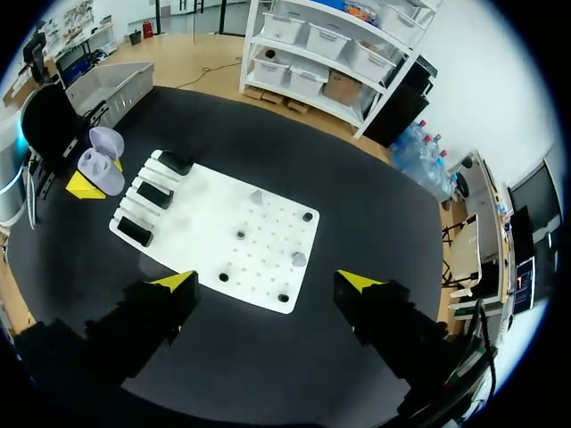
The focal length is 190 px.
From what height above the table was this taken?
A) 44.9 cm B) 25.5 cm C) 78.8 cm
B
